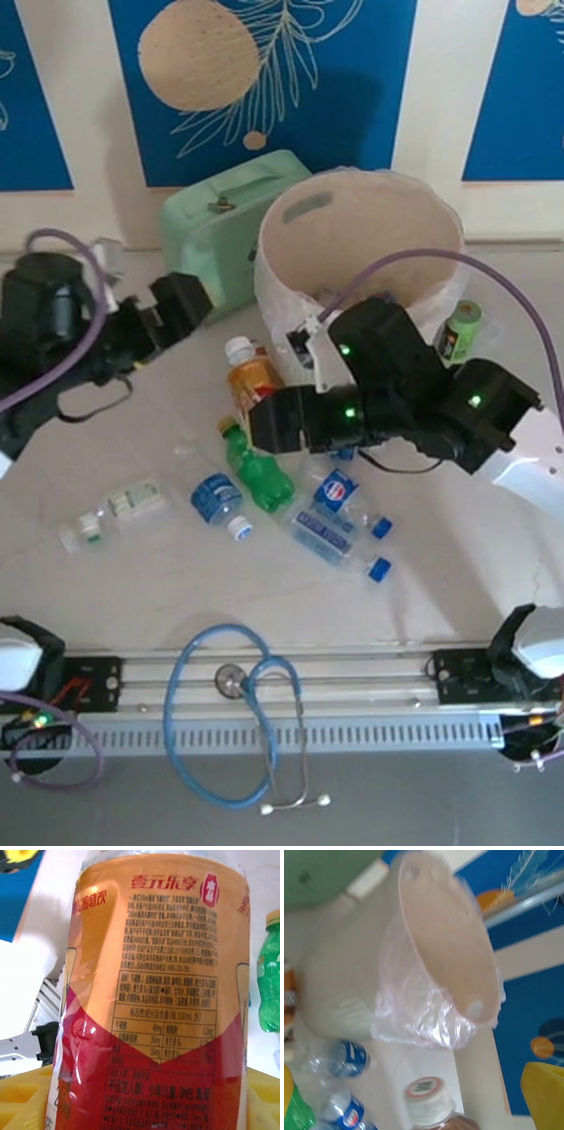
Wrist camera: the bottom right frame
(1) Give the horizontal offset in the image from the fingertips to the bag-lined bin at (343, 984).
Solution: left: 8.3 cm
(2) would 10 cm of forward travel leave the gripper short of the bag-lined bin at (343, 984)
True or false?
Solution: true
